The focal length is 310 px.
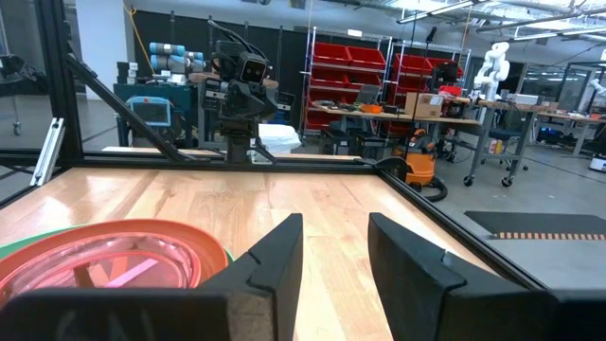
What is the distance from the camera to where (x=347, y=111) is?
3.15m

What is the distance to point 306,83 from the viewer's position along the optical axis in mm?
4430

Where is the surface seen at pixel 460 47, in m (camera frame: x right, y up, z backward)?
(2.678, 2.136, -5.224)

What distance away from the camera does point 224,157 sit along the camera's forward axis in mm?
781

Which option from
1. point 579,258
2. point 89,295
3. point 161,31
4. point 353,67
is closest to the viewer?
point 89,295

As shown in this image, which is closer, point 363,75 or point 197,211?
point 197,211

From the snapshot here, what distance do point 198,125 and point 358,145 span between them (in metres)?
1.59

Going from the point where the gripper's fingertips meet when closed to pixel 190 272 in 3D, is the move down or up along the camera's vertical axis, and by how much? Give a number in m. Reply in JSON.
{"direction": "down", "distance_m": 0.081}

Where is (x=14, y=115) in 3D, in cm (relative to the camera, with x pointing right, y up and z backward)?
(-364.9, 72.1, -382.8)

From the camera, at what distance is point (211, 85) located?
1.764 feet

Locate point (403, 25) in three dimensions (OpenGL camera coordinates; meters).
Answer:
(1.696, 2.515, -5.210)

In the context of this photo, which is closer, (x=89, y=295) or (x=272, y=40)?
(x=89, y=295)

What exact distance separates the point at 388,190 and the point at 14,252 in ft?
2.10

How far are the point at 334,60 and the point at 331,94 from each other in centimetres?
48.4

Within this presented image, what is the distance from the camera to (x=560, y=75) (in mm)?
5329

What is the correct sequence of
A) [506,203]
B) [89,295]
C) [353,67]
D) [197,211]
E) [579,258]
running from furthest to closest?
[353,67], [506,203], [579,258], [197,211], [89,295]

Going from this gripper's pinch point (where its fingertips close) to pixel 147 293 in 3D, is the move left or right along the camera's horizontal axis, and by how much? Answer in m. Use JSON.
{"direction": "left", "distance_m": 0.029}

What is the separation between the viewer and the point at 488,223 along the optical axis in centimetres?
266.6

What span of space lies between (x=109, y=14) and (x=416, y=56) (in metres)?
4.36

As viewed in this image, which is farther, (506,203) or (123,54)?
(123,54)

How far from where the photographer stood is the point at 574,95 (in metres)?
5.22

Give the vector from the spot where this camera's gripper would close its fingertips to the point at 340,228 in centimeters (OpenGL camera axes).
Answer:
(5.0, -7.6, -40.7)

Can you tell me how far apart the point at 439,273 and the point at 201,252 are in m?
0.31

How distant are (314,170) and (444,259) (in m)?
0.72

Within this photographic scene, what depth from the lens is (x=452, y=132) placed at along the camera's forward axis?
4484 mm

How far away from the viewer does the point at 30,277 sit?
0.27m

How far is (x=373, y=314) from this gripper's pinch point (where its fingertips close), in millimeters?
269
